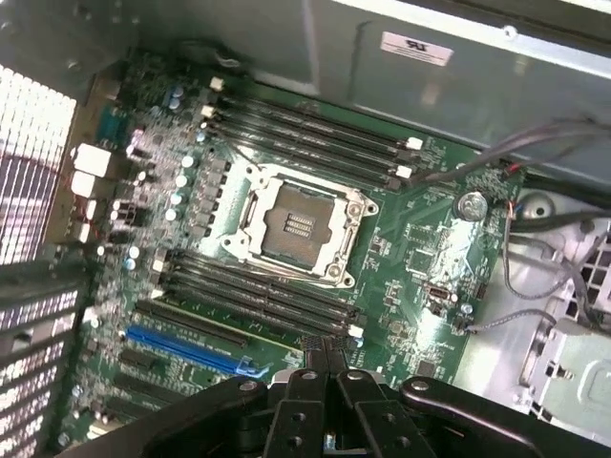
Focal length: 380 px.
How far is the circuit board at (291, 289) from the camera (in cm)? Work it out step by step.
Real size ≈ 27.9 cm
Endpoints: (104, 245), (463, 330)
Size in pixels = √((463 - 104)² + (330 - 245)²) = 369 px
Depth = focal length × real size / size in pixels = 380 × 27.9 / 369 = 28.7 cm
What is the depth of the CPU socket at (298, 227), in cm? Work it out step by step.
Real size ≈ 8.5 cm
Endpoints: (243, 210), (352, 244)
Size in pixels = √((352 - 243)² + (244 - 210)²) = 114 px
Depth = focal length × real size / size in pixels = 380 × 8.5 / 114 = 28.3 cm
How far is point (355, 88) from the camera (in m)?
0.237
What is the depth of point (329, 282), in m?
0.277
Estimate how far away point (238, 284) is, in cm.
28.1
